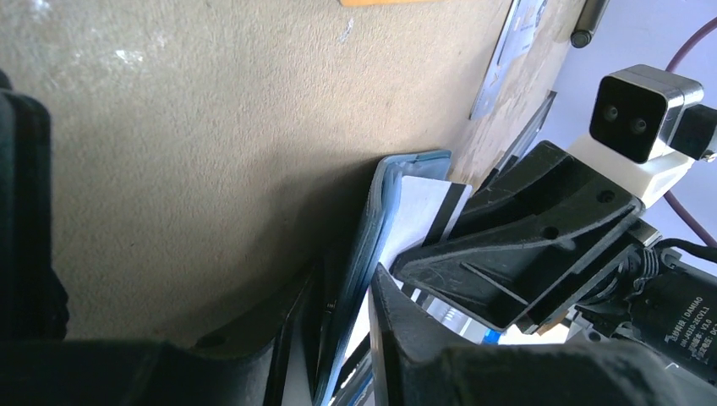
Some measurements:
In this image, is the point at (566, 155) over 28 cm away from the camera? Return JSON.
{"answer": false}
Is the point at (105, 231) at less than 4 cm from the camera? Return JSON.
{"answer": false}
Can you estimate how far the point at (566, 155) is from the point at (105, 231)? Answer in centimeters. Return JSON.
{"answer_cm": 21.9}
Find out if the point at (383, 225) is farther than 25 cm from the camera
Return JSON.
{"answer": false}
